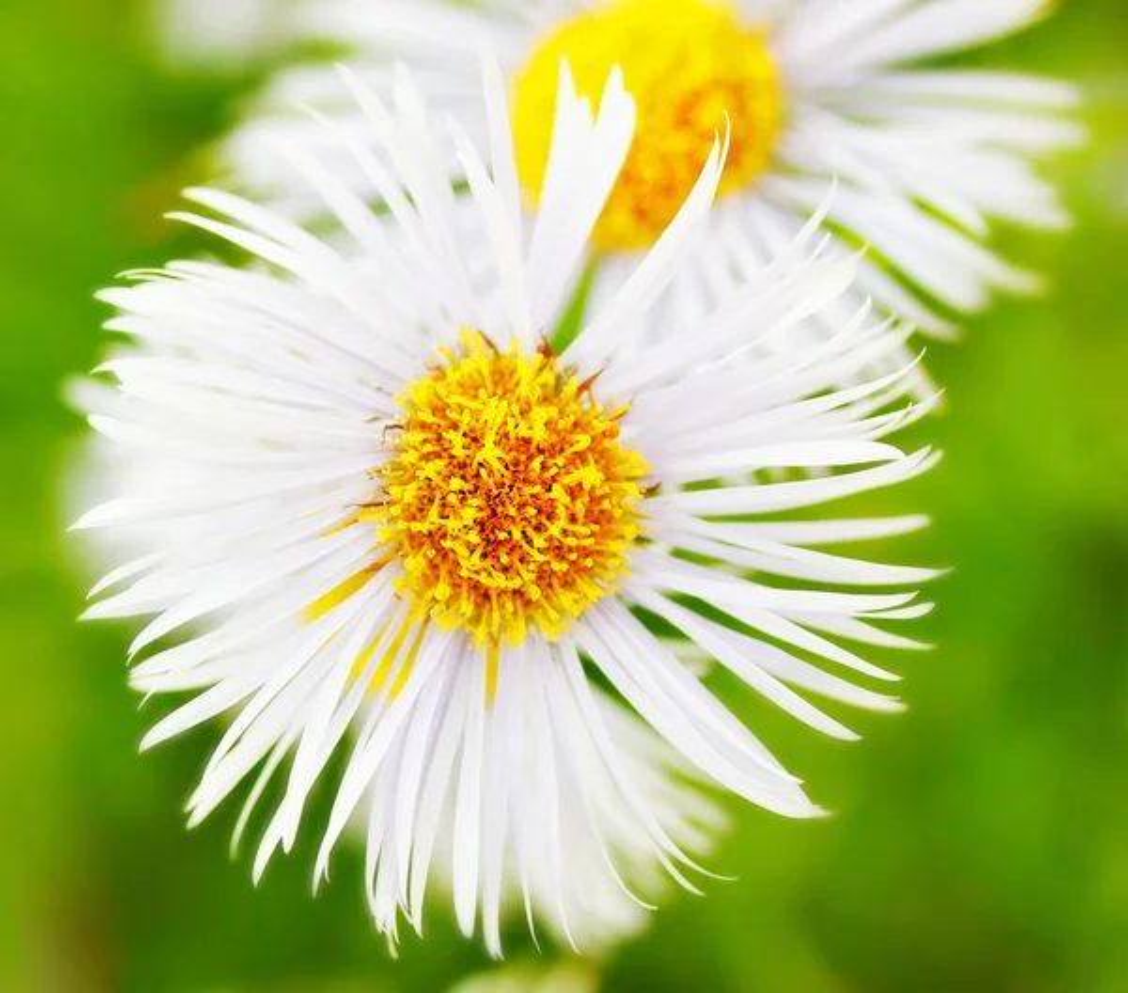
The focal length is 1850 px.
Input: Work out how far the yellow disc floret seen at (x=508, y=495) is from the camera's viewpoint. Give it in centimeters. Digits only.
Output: 7.3
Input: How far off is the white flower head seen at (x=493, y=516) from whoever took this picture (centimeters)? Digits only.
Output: 7.4
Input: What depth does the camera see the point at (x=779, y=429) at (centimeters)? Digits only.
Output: 7.0
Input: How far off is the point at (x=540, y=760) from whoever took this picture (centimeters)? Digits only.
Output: 7.4
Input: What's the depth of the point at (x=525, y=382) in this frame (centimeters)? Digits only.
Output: 7.3
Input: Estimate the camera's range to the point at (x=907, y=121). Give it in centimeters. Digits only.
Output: 8.5
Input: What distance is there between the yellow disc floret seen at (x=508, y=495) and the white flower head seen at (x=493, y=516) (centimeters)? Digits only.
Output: 0.1
